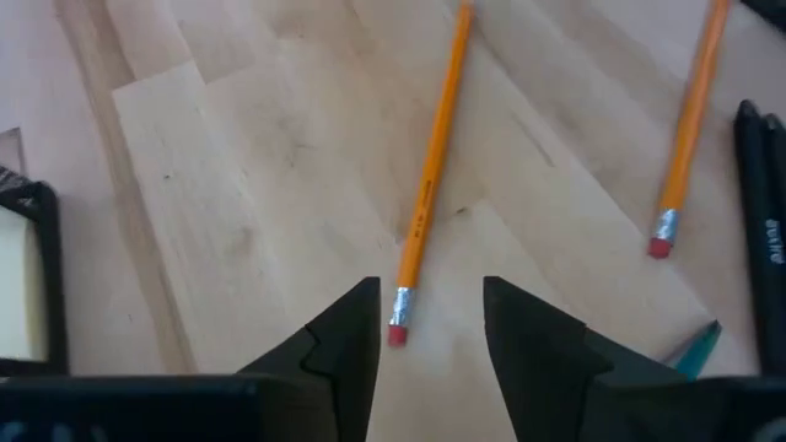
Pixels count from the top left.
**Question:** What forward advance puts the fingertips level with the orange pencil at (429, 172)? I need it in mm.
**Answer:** 72

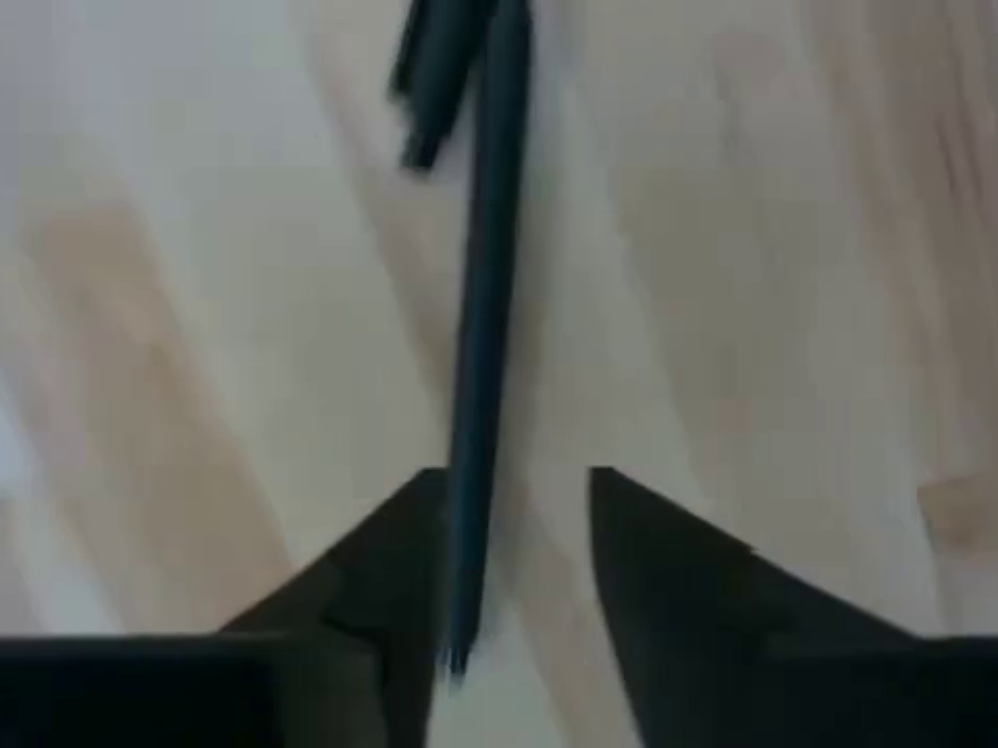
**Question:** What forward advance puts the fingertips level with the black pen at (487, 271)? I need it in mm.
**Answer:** 35

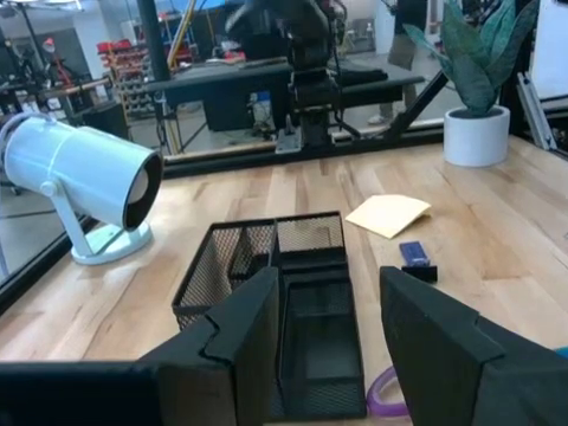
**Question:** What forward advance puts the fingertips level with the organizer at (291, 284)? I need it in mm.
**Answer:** 217

